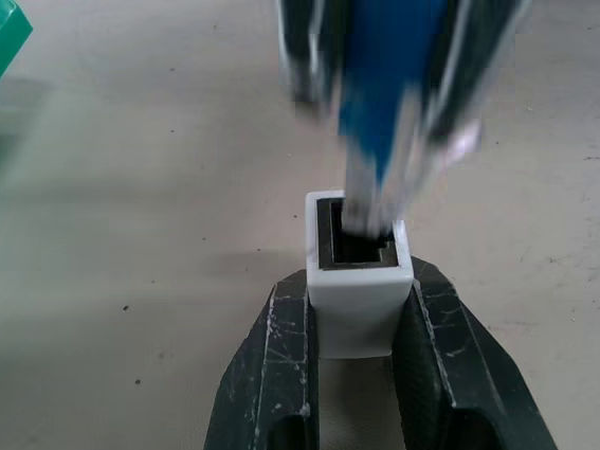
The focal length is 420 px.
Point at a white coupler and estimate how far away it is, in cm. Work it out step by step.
Position in the image: (359, 286)
Edges: (307, 275), (413, 273)
Size in pixels = √((413 − 307)² + (275 − 273)²) = 106 px
Actual size ≈ 1.9 cm
Depth = focal length × actual size / size in pixels = 420 × 1.9 / 106 = 7.5 cm
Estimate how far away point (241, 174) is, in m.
0.121
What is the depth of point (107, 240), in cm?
11.0
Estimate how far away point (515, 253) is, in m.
0.105
